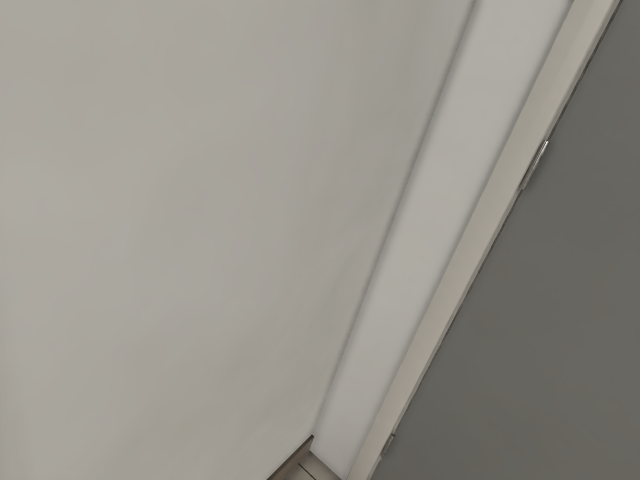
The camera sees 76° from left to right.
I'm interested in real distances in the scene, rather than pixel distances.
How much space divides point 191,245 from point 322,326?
496 millimetres

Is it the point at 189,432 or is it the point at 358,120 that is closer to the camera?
the point at 358,120

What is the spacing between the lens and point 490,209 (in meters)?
0.775

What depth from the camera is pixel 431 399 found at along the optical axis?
984 millimetres

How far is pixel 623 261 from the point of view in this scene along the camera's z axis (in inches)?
26.95

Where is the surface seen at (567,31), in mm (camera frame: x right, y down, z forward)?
(382, -322, 638)

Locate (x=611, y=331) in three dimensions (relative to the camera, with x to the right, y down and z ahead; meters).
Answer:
(0.509, 0.160, 0.721)

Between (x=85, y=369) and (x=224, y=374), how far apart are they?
0.853 ft

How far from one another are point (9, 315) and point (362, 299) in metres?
0.781

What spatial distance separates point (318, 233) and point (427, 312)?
38.3 cm

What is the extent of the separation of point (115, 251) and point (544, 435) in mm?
883

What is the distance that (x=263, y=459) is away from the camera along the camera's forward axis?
1.006m

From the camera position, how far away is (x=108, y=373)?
44.1cm

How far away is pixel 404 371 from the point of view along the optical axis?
3.249 feet

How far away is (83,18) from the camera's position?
0.266m

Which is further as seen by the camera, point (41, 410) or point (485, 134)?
point (485, 134)

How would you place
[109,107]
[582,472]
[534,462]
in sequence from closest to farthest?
[109,107] → [582,472] → [534,462]

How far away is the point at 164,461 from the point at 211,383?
13.9 cm

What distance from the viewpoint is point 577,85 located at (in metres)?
0.679

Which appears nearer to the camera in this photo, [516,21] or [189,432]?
[189,432]

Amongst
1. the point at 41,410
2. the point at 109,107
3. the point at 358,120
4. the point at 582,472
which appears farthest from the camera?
the point at 582,472

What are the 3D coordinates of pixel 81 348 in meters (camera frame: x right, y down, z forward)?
(-0.228, 0.104, 0.395)

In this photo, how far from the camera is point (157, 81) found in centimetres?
32.7
